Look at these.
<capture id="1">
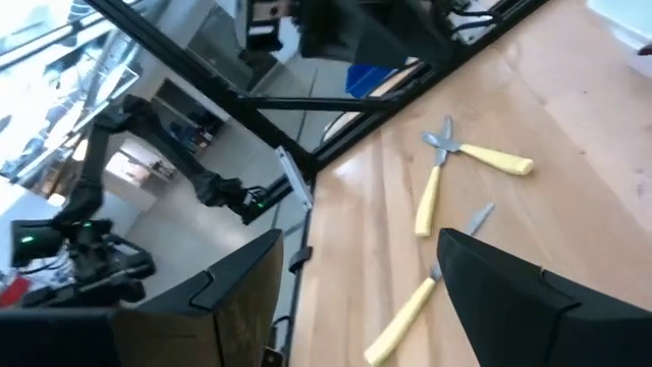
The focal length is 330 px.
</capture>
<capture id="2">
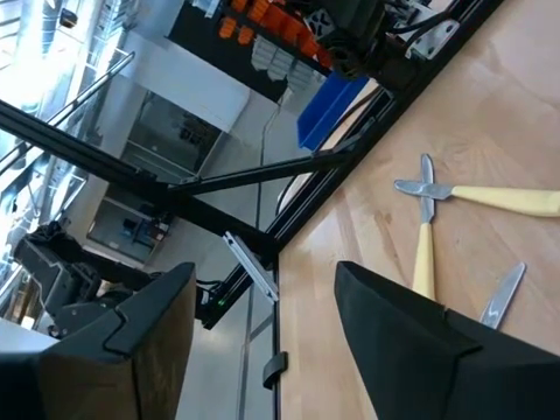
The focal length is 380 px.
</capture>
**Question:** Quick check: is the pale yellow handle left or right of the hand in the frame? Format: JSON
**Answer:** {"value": "right"}

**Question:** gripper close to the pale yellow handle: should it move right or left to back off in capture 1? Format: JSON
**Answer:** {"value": "left"}

